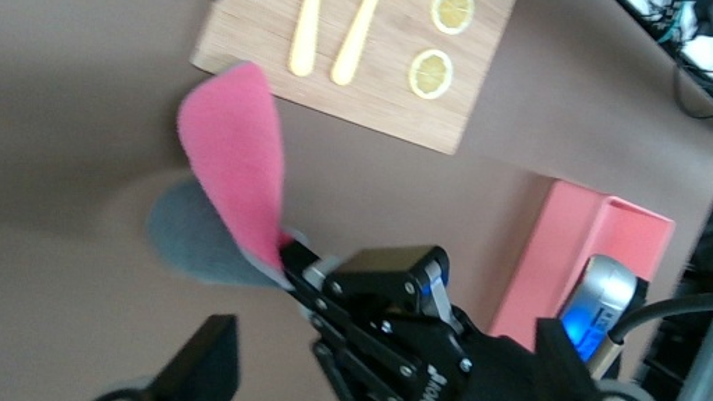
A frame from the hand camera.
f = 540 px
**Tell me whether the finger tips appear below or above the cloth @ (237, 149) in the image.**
In the image, the finger tips are below the cloth @ (237, 149).

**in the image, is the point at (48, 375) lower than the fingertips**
Yes.

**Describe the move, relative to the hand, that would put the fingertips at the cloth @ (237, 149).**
To get to the cloth @ (237, 149): 5.5 inches to the left, 0.8 inches up and 10.7 inches forward.

